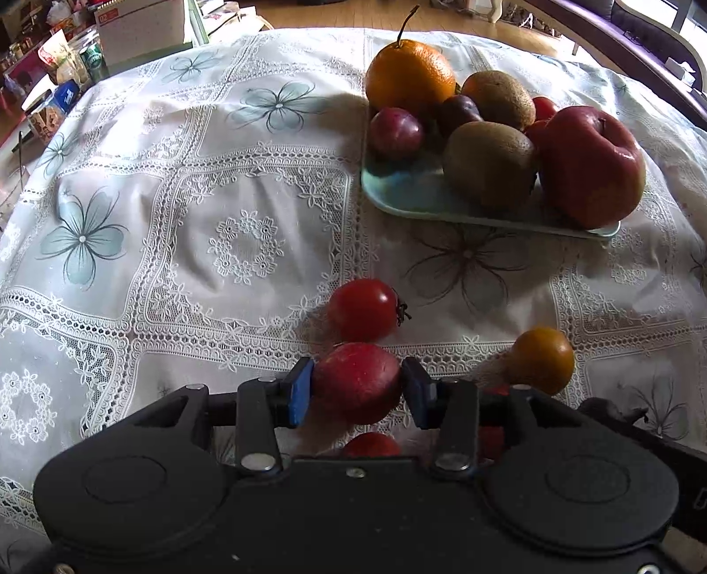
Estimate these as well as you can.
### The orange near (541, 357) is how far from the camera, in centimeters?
About 14.2 centimeters

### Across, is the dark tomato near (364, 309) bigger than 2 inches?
No

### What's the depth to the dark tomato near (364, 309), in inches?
About 6.4 inches

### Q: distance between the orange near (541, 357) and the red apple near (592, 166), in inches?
About 4.2 inches

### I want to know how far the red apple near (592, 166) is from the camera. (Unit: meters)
About 0.135 meters

